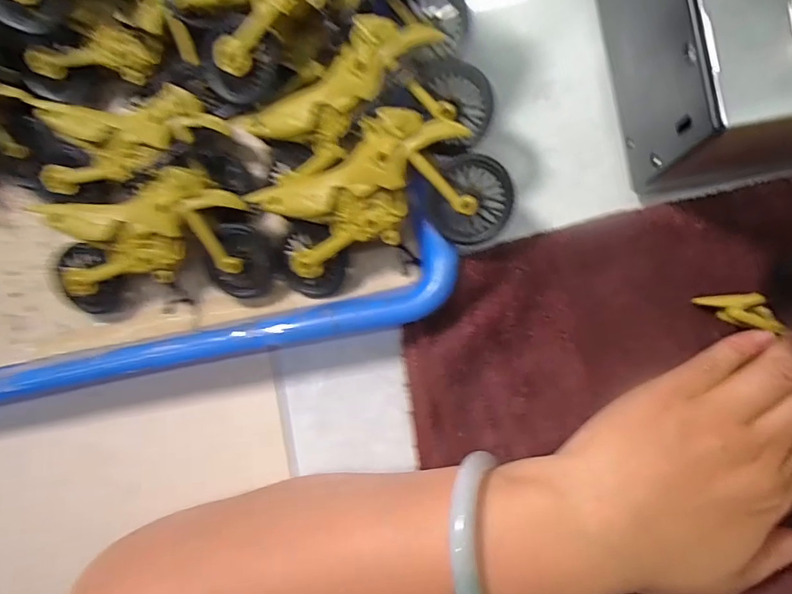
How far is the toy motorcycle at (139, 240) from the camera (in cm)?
24.9
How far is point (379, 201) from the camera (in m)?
0.206
